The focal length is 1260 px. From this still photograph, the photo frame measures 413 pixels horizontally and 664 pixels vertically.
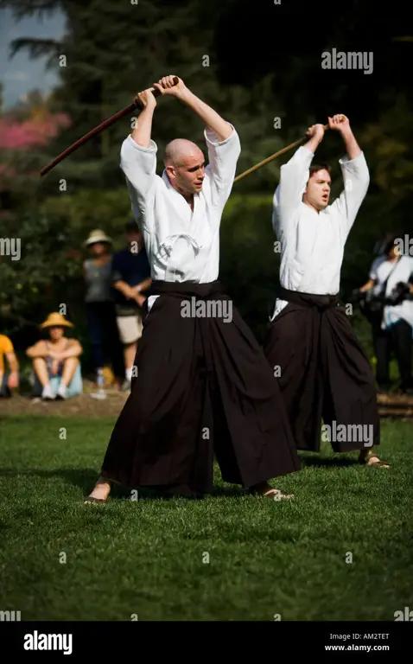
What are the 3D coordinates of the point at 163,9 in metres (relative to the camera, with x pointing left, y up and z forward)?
(0.79, 5.97, 23.39)

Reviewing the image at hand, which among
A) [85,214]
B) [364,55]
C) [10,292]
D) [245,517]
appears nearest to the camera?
[245,517]

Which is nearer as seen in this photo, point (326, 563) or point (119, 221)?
point (326, 563)

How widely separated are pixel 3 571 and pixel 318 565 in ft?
4.42

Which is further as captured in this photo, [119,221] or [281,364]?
[119,221]

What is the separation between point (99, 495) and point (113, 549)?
1330mm

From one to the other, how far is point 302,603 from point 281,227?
4.07 metres

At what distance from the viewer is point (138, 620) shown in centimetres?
467

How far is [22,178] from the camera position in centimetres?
2383

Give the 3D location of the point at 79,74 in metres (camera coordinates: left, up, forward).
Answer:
(2.39, 4.82, 23.67)

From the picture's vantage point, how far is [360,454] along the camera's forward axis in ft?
29.2

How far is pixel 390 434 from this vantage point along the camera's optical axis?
36.2 ft

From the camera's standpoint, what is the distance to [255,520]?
6312 mm

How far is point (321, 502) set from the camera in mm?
6922

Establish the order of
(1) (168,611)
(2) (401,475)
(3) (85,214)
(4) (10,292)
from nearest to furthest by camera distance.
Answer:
(1) (168,611) → (2) (401,475) → (4) (10,292) → (3) (85,214)

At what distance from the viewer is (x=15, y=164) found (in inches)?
955

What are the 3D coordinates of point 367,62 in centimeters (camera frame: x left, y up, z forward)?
(-178, 298, 1395)

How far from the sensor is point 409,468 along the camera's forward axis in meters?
8.47

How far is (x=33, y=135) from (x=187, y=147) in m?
20.1

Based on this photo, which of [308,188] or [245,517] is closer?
[245,517]

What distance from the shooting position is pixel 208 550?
567 centimetres

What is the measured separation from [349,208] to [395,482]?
199cm

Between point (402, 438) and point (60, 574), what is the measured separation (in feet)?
19.0
